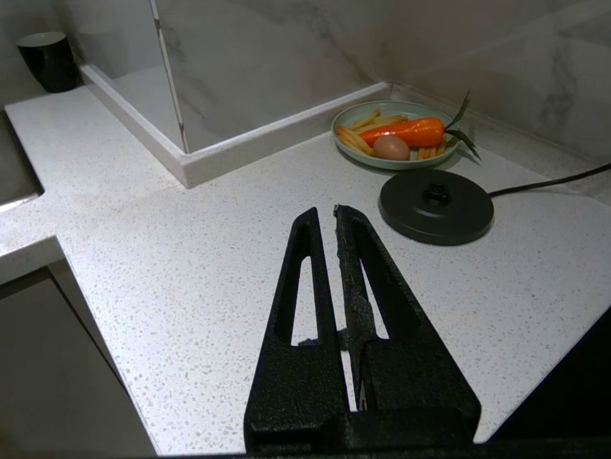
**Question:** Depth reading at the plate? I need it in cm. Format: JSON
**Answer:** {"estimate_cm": 69.2}

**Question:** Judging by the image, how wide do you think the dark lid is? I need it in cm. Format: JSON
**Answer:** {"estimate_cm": 13.6}

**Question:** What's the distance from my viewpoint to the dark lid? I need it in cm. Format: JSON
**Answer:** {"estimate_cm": 50.0}

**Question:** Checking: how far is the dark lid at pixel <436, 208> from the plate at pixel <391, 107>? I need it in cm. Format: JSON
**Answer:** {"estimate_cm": 26.4}

